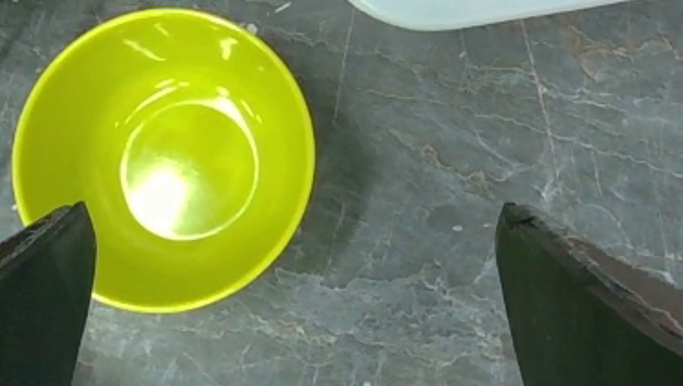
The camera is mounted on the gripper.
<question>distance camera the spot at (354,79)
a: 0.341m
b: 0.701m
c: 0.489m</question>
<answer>a</answer>
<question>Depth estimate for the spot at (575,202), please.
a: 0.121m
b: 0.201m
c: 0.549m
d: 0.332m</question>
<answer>d</answer>
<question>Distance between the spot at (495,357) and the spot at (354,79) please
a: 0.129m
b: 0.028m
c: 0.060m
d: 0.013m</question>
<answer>a</answer>
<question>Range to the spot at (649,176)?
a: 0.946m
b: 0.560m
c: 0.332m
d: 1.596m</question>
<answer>c</answer>
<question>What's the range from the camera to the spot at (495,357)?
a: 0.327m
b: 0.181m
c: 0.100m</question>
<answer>a</answer>
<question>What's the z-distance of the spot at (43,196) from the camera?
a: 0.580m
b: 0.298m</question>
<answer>b</answer>
